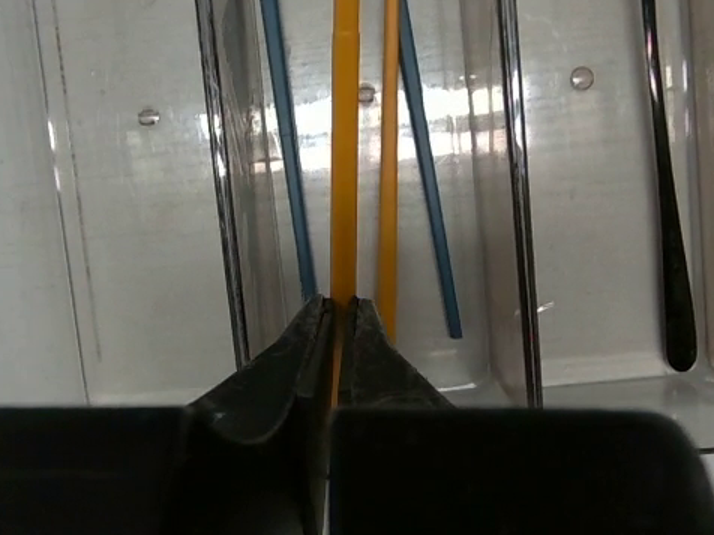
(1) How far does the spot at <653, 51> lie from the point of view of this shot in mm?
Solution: Maybe 204 millimeters.
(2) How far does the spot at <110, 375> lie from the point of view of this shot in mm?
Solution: Maybe 225 millimeters.
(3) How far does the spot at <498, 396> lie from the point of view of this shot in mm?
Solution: Maybe 222 millimeters.
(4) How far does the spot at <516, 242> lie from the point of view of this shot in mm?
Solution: Maybe 215 millimeters.
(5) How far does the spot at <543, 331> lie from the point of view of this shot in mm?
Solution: Maybe 218 millimeters.
